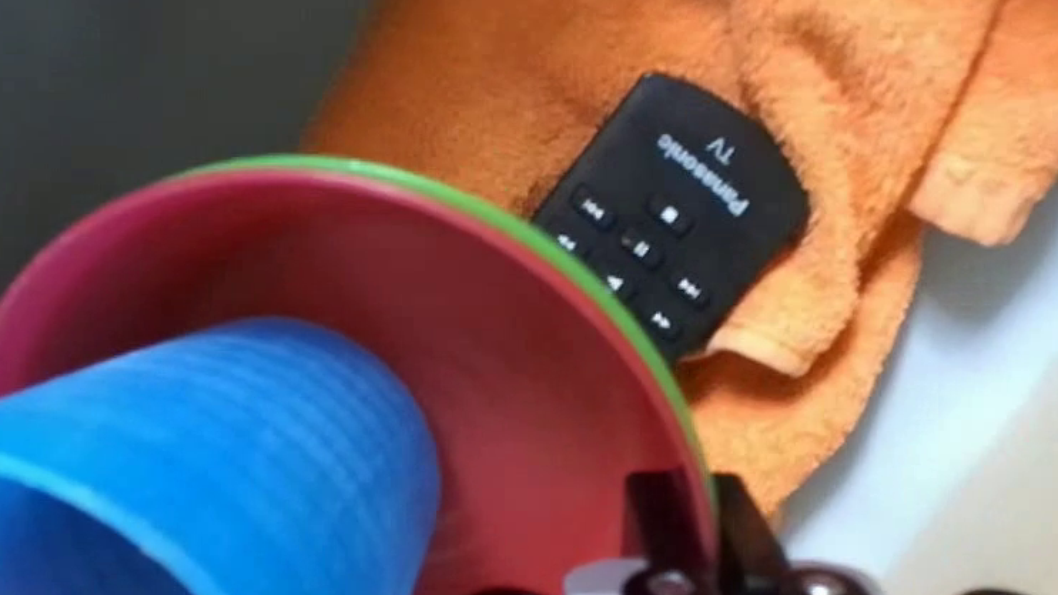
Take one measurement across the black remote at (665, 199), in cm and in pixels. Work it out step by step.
True size: about 5.0 cm
Edges: (594, 138), (757, 279)
Size in pixels = sqrt((757 - 594)^2 + (279 - 138)^2) = 216 px
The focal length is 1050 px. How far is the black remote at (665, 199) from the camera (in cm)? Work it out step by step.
Distance from the camera = focal length * true size / size in pixels = 1050 * 5.0 / 216 = 24.3 cm
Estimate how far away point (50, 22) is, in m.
0.295
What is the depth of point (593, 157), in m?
0.240
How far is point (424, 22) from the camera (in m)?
0.241
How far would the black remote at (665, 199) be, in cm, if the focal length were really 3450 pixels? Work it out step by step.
Distance from the camera = focal length * true size / size in pixels = 3450 * 5.0 / 216 = 79.9 cm
